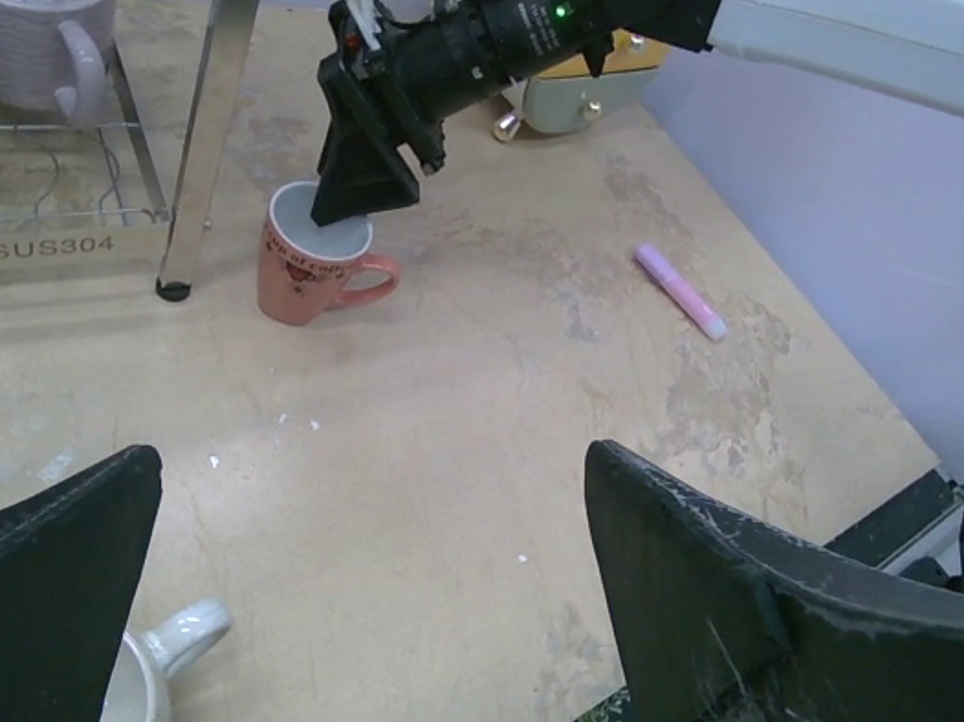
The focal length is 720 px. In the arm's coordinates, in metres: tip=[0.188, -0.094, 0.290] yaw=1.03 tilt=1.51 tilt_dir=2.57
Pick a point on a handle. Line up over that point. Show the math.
Handle: at (178, 642)
Going straight down, the gripper lands at: (187, 716)
Offset right in the image ≈ -0.016 m
Offset up in the image ≈ 0.014 m
Image right, in the arm's axes = (cos(yaw), sin(yaw)) = (cos(1.03), sin(1.03)) = (0.515, 0.857)
Image up, in the arm's axes = (-sin(yaw), cos(yaw)) = (-0.857, 0.515)
Move = offset right × image right + offset up × image up = -0.016 × (0.515, 0.857) + 0.014 × (-0.857, 0.515) = (-0.020, -0.007) m
Goal = tip + move = (0.188, -0.094) + (-0.020, -0.007) = (0.168, -0.101) m
Distance to move = √((-0.020)² + (-0.007)²) = 0.021 m
Lined up already (within 0.02 m)? 0.021 ≥ 0.02, so no
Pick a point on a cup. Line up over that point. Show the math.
Cup: at (310, 262)
Going straight down, the gripper lands at: (187, 716)
Offset right in the image ≈ 0.020 m
Offset up in the image ≈ 0.241 m
Image right, in the arm's axes = (cos(yaw), sin(yaw)) = (cos(1.03), sin(1.03)) = (0.515, 0.857)
Image up, in the arm's axes = (-sin(yaw), cos(yaw)) = (-0.857, 0.515)
Move = offset right × image right + offset up × image up = 0.020 × (0.515, 0.857) + 0.241 × (-0.857, 0.515) = (-0.196, 0.141) m
Goal = tip + move = (0.188, -0.094) + (-0.196, 0.141) = (-0.008, 0.047) m
Distance to move = √((-0.196)² + 0.141²) = 0.241 m
Lined up already (within 0.02 m)? 0.241 ≥ 0.02, so no
